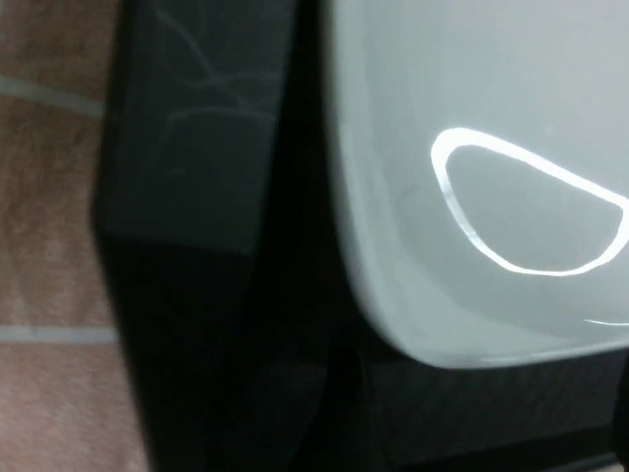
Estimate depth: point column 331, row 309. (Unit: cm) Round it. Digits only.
13
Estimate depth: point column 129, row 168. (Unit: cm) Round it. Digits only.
7
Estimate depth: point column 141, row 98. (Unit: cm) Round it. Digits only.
7
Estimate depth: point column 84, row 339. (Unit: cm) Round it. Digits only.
9
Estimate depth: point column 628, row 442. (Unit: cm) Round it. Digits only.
12
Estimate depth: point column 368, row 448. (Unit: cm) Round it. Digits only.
9
